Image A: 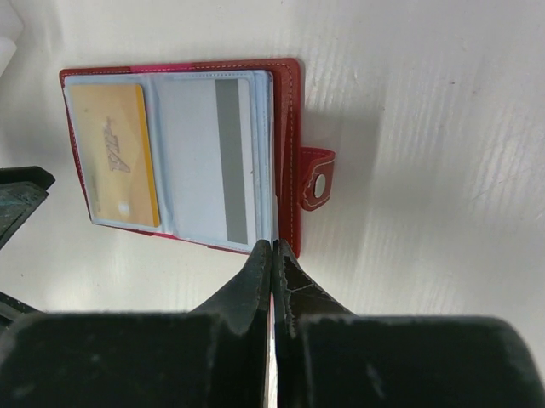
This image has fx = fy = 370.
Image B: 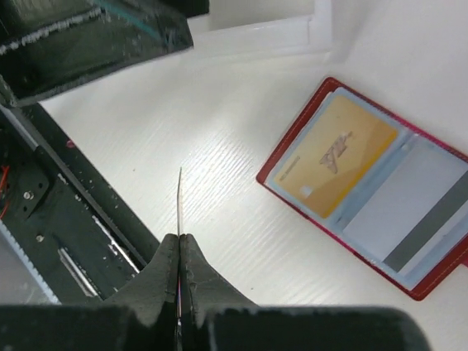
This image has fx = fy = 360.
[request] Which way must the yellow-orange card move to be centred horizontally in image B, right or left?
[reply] left
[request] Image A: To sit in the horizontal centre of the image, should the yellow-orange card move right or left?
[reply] right
